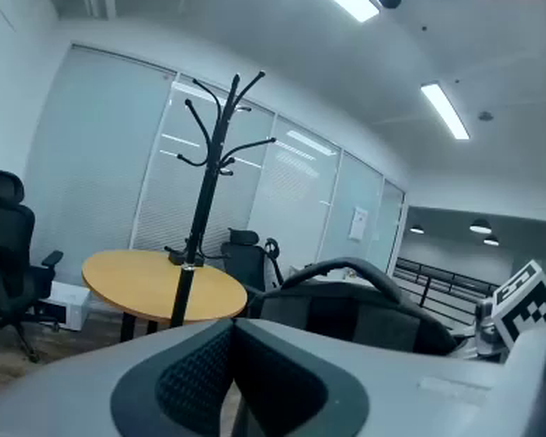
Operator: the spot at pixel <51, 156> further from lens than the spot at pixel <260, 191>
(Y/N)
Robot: N
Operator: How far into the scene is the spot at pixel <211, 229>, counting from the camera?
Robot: Approx. 1.96 m
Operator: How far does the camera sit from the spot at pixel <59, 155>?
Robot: Approx. 1.15 m
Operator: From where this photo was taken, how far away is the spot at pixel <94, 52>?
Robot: Approx. 1.15 m
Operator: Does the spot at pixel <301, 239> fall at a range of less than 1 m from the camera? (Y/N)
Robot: N
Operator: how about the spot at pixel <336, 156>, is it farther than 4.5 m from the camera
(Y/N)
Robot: N
